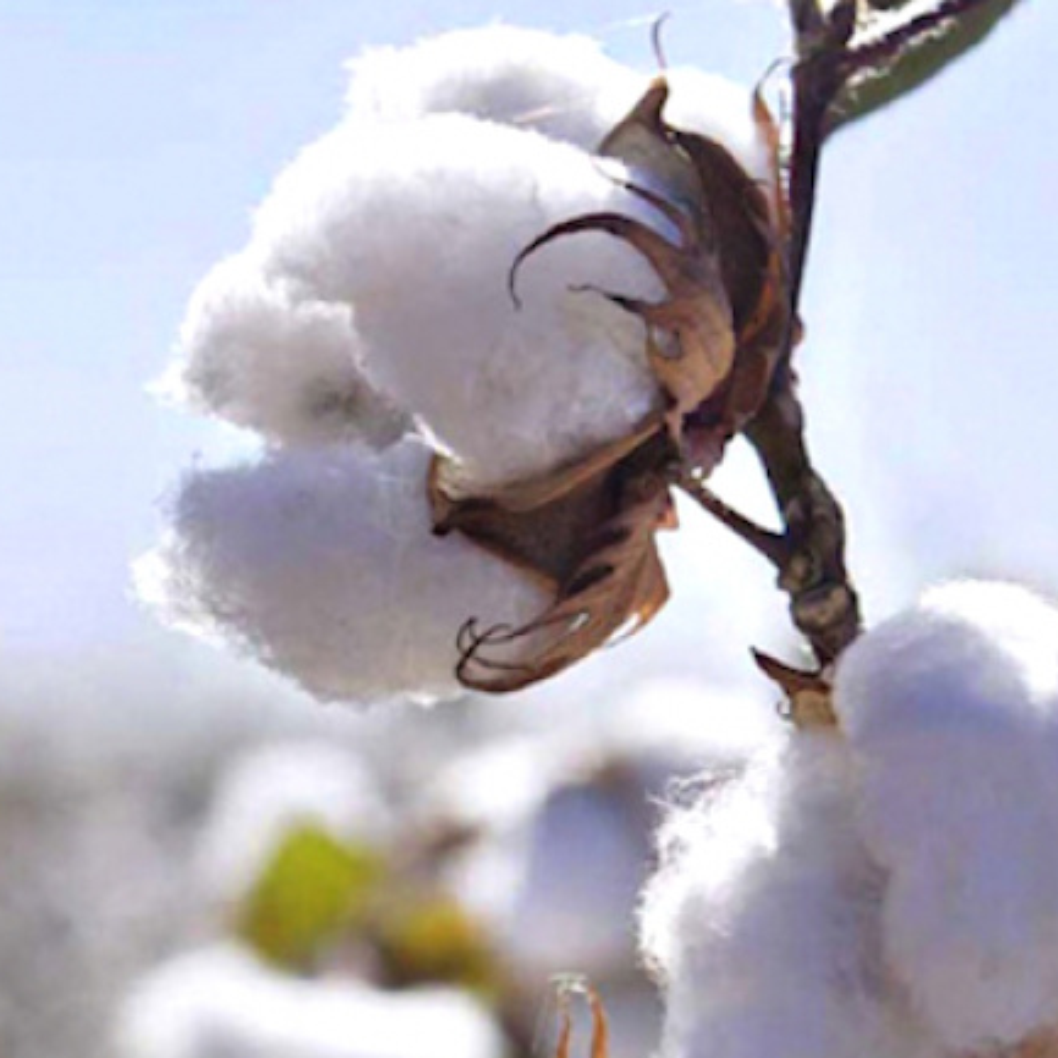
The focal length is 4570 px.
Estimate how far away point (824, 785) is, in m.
0.455
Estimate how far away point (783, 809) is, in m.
0.456
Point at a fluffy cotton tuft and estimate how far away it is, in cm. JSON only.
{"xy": [443, 257], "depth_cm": 44.9}
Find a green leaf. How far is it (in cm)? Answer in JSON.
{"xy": [306, 895], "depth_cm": 127.9}
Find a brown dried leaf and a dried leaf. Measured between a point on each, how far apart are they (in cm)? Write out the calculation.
Brown dried leaf: pixel (702, 269), depth: about 45.7 cm
Dried leaf: pixel (543, 507), depth: about 46.6 cm
Offset in the image plane: about 2.8 cm
Depth offset = 46.6 - 45.7 = 0.9 cm
Distance = sqrt(offset in the image plane^2 + depth offset^2) = sqrt(2.8^2 + 0.9^2) = 2.9 cm
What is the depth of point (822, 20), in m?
0.493
